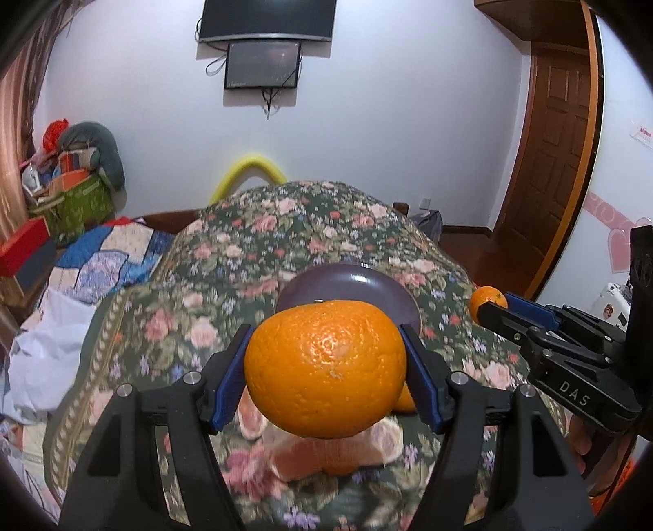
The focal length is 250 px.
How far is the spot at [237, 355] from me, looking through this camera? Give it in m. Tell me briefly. Somewhere near 0.087 meters.
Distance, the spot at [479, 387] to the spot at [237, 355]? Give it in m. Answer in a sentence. I get 0.087 meters.
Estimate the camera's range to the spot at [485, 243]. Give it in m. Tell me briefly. Close to 1.992 meters.
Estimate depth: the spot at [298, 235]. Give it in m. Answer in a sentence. I'd estimate 0.561 meters.
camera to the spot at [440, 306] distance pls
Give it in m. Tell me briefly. Depth: 0.365 meters.
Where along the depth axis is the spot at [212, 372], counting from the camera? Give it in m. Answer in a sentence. The spot at [212, 372] sits about 0.075 meters away.
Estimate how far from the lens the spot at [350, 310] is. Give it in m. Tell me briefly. Roughly 0.092 meters.
